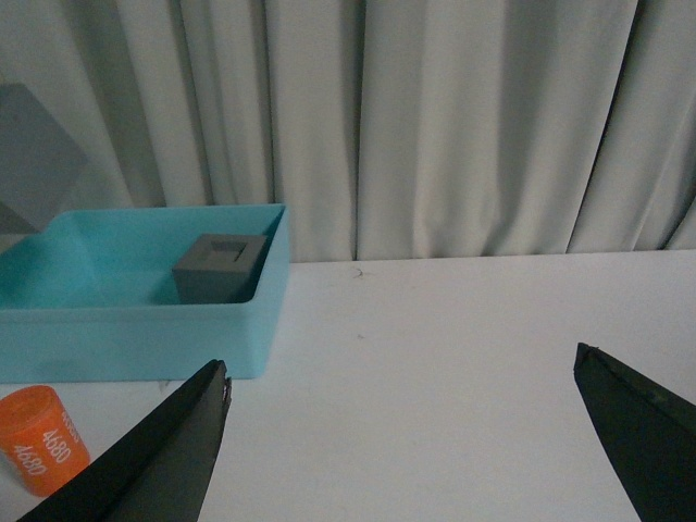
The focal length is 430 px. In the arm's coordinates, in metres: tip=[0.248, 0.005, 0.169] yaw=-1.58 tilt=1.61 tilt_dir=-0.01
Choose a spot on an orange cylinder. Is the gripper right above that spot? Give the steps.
Orange cylinder: at (41, 443)
Spot straight below the gripper: below the image
Error right in the image ≈ -0.244 m
Error up in the image ≈ 0.144 m
Image right, in the arm's axes = (cos(yaw), sin(yaw)) = (cos(-1.58), sin(-1.58)) = (-0.009, -1.000)
Image up, in the arm's axes = (-sin(yaw), cos(yaw)) = (1.000, -0.009)
Move = error right × image right + error up × image up = -0.244 × (-0.009, -1.000) + 0.144 × (1.000, -0.009) = (0.146, 0.243) m
New position = tip + move = (0.248, 0.005) + (0.146, 0.243) = (0.394, 0.248) m
Distance to move = √(0.146² + 0.243²) = 0.283 m
Lined up (within 0.02 m)? 0.283 ≥ 0.02, so no
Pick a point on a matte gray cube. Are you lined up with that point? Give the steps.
Matte gray cube: at (219, 271)
Spot straight below the gripper: below the image
Error right in the image ≈ -0.158 m
Error up in the image ≈ 0.345 m
Image right, in the arm's axes = (cos(yaw), sin(yaw)) = (cos(-1.58), sin(-1.58)) = (-0.009, -1.000)
Image up, in the arm's axes = (-sin(yaw), cos(yaw)) = (1.000, -0.009)
Move = error right × image right + error up × image up = -0.158 × (-0.009, -1.000) + 0.345 × (1.000, -0.009) = (0.346, 0.155) m
New position = tip + move = (0.248, 0.005) + (0.346, 0.155) = (0.594, 0.160) m
Distance to move = √(0.346² + 0.155²) = 0.379 m
Lined up (within 0.02 m)? 0.379 ≥ 0.02, so no
